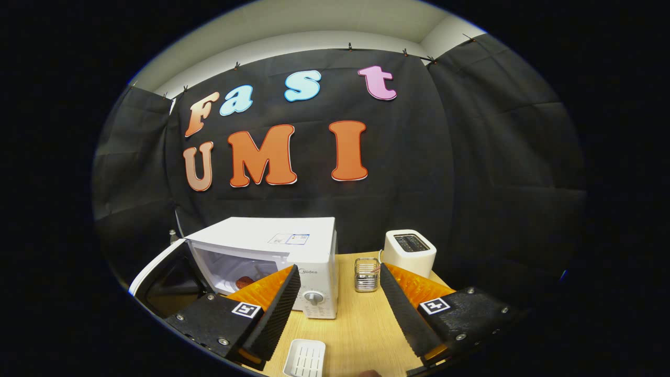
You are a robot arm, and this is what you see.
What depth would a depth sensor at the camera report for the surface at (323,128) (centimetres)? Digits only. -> 66.1
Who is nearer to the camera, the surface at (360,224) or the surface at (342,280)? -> surface at (342,280)
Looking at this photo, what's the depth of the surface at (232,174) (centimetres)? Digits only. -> 68.3
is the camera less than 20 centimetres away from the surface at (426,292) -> Yes
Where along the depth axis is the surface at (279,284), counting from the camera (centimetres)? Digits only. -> 10.8
